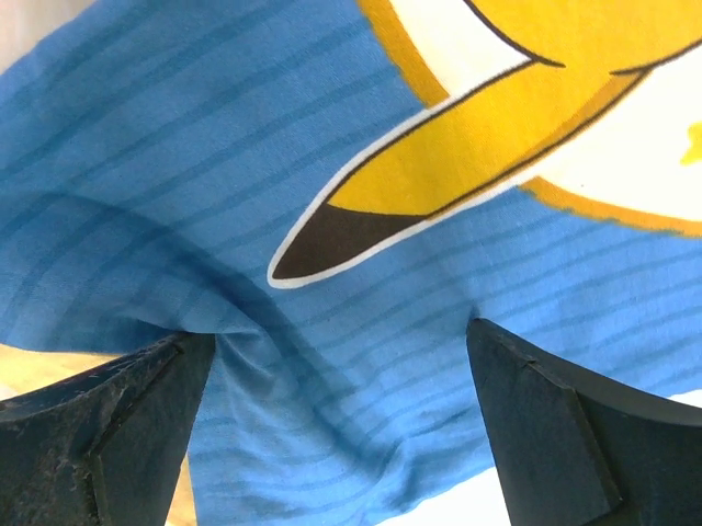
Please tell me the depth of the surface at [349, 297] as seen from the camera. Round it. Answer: 5 inches.
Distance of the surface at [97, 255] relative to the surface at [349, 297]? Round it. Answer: 3 inches.
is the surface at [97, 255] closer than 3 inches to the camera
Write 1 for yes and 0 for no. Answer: 0
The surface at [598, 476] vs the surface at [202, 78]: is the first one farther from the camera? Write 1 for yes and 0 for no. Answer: 0
